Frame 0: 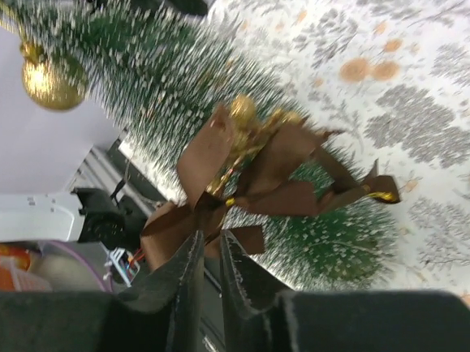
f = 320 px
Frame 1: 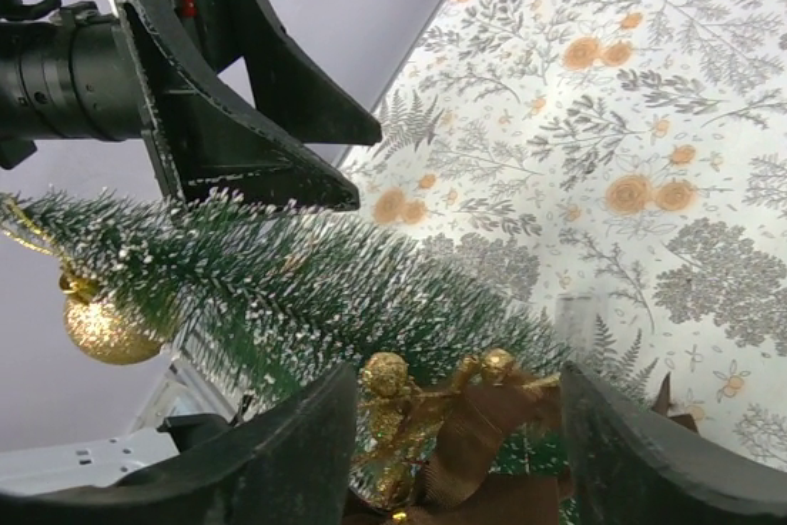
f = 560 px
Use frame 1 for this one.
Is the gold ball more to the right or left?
left

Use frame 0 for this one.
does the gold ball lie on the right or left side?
left

